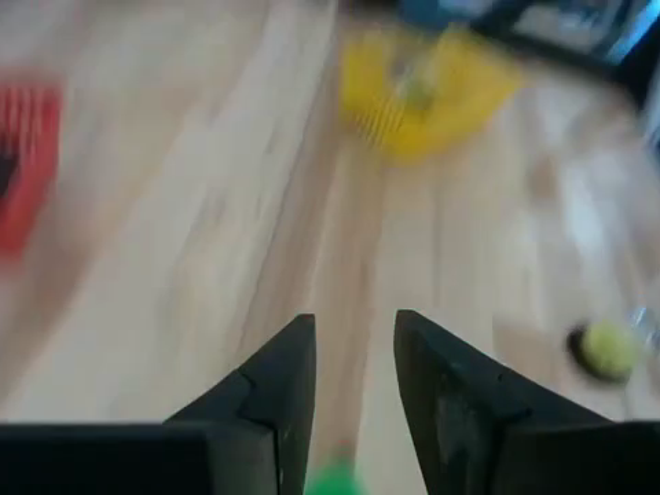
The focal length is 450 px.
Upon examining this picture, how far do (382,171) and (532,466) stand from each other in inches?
13.53

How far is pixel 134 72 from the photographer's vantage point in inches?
14.87

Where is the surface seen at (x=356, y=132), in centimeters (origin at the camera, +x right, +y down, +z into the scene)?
(2.4, -10.4, 40.5)

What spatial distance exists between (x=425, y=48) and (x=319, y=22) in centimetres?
19.5

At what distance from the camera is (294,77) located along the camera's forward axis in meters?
0.434

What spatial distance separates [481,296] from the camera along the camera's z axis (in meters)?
0.327

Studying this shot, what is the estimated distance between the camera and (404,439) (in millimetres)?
248

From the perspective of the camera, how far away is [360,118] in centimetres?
42.0

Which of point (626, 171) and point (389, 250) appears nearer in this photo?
point (389, 250)

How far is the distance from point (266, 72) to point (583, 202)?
329mm

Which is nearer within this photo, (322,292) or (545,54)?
(322,292)

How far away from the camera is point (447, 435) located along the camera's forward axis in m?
0.075

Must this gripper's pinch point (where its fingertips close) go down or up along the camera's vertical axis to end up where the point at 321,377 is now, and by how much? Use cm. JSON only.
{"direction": "down", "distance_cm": 5.5}

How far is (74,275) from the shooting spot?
0.254 metres

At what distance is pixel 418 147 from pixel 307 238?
0.144 m

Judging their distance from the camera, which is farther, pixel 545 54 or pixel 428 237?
pixel 545 54

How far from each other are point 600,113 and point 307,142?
0.404 meters

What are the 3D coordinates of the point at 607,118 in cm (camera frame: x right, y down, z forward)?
(34.2, -15.9, 55.5)

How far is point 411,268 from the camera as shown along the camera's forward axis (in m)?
0.324

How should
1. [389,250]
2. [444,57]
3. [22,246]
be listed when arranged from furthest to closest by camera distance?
[444,57]
[389,250]
[22,246]

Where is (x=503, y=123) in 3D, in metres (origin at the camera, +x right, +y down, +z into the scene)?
(0.187, -0.134, 0.484)

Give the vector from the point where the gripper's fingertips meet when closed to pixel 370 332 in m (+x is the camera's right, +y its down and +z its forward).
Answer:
(0.018, 0.034, 0.174)

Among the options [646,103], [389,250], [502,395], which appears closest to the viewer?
[502,395]

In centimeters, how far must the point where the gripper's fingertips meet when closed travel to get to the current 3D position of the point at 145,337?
17.6

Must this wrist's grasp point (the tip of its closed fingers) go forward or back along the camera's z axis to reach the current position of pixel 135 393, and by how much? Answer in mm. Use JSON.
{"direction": "forward", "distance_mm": 115}

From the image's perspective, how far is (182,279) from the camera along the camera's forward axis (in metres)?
0.271

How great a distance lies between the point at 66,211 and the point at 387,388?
0.750 ft
